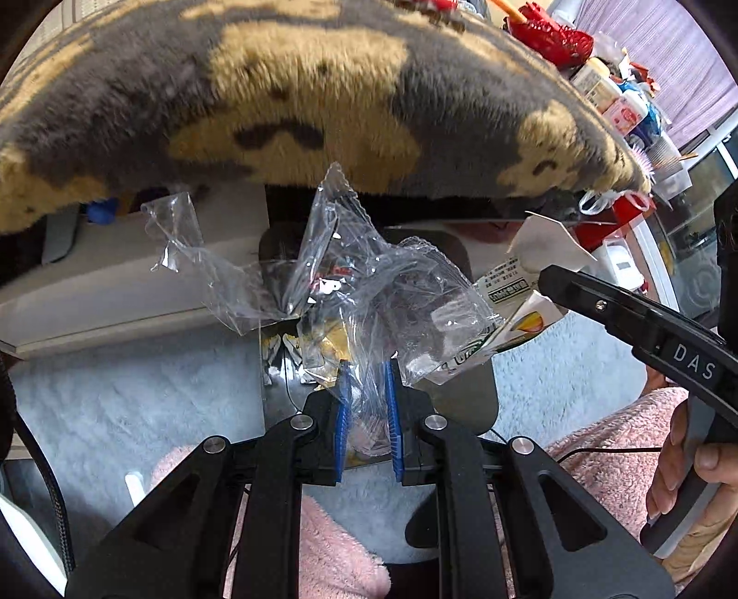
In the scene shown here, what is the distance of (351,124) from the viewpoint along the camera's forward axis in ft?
0.367

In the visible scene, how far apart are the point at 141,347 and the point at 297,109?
43.5 cm

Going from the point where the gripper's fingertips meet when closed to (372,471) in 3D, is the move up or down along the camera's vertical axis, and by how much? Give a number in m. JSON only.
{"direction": "down", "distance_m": 0.238}

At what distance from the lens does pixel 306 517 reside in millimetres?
257

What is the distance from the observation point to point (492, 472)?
62mm

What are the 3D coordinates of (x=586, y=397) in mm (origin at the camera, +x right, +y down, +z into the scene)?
(598, 280, 582)

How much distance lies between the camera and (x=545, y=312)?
0.147 metres

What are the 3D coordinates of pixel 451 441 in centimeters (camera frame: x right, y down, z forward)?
(2.2, 3.9, 6.8)

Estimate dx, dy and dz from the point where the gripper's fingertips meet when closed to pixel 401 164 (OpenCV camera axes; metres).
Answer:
(0.018, -0.110, 0.019)

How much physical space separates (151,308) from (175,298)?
0.048 meters

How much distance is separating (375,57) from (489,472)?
15.0 centimetres

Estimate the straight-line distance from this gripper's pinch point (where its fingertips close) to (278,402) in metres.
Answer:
0.089

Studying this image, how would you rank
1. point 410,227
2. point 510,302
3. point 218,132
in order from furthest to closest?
point 410,227
point 510,302
point 218,132

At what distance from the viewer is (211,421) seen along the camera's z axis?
0.338m

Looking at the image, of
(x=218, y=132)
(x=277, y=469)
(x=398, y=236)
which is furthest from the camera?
(x=398, y=236)

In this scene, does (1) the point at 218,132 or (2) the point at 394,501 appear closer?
(1) the point at 218,132

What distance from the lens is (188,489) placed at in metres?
0.049

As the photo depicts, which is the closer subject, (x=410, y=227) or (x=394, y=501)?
(x=410, y=227)

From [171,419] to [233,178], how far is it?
38.4 centimetres

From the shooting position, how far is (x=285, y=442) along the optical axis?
6.8cm

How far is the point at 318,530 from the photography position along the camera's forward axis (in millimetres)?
251

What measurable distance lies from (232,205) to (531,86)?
259 mm

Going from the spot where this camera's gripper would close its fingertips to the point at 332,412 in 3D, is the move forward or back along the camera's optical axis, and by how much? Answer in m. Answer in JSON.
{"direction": "back", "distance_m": 0.045}

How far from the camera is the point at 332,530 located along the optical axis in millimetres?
262

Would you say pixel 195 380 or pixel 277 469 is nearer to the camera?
pixel 277 469

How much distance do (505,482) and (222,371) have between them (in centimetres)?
40.6

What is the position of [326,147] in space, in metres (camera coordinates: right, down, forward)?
(-0.021, -0.072, 0.122)
